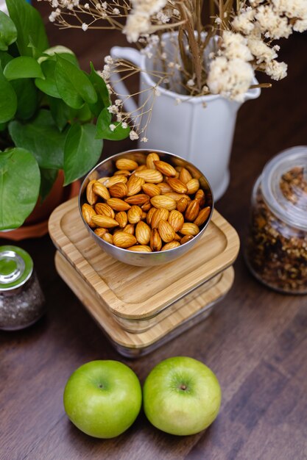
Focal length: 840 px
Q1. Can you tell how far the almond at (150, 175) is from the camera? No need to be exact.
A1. Its depth is about 78 cm.

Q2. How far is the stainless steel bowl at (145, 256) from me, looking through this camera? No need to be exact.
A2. About 73 cm from the camera.

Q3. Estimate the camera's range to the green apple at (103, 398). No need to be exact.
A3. 74 cm, roughly.

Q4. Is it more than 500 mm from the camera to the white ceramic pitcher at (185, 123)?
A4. yes

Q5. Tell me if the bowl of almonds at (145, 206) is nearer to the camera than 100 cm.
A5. yes

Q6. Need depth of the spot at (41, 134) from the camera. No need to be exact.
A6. It's 82 cm away.

